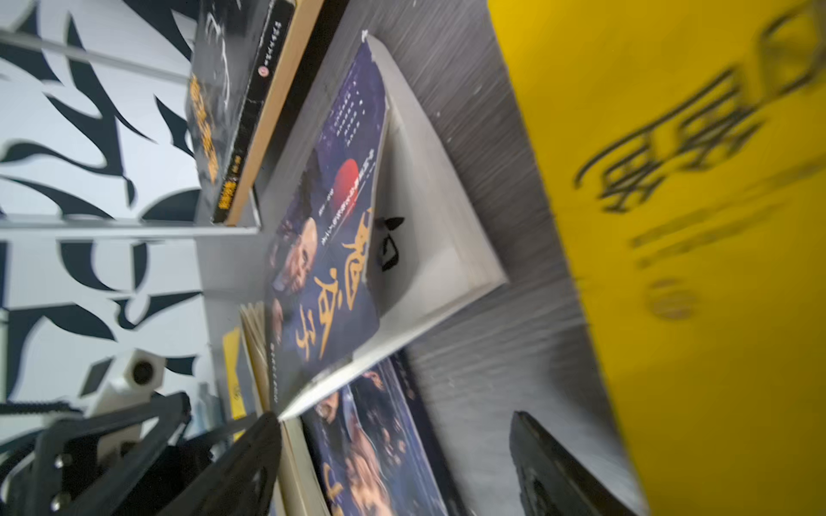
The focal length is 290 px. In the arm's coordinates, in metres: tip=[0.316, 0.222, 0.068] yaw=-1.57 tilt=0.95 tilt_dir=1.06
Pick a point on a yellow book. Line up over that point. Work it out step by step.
Yellow book: pixel (670, 224)
Spot straight below the gripper: (480, 379)
Offset right in the image: about 0.059 m
Offset up in the image: about 0.060 m
Image right, in the arm's axes = (cos(yaw), sin(yaw)) = (cos(-1.57), sin(-1.57)) = (0.001, -1.000)
Image up, in the arm's axes = (-sin(yaw), cos(yaw)) = (1.000, 0.001)
Move = offset right * image right + offset up * image up = 0.059 * (0.001, -1.000) + 0.060 * (1.000, 0.001) = (0.060, -0.059) m
Goal = tip + move = (0.316, 0.222) + (0.060, -0.059) = (0.376, 0.163) m
Distance to move = sqrt(0.060^2 + (-0.059)^2) = 0.084 m
Lined up before the move (within 0.02 m)? 0.084 >= 0.02, so no
